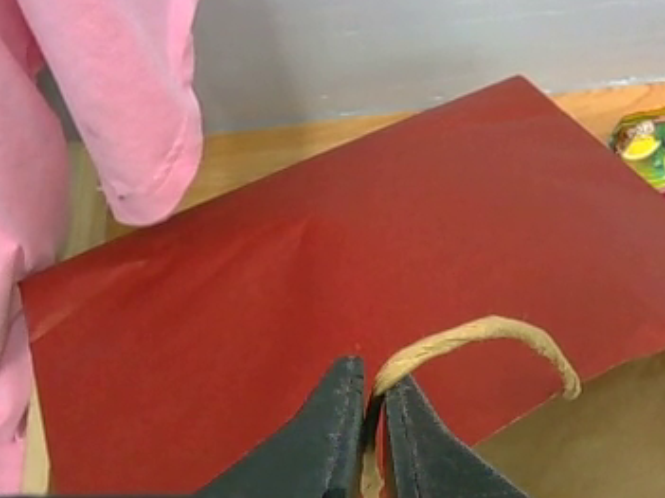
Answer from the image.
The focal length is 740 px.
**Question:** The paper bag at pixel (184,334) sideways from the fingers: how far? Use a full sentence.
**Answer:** Relative to the jaws, the side-to-side position of the paper bag at pixel (184,334) is 0.091m left.

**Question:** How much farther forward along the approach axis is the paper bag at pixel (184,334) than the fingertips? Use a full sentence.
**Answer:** Counting only the direction the gripper points, the paper bag at pixel (184,334) is ahead of the jaw tips by 0.123m.

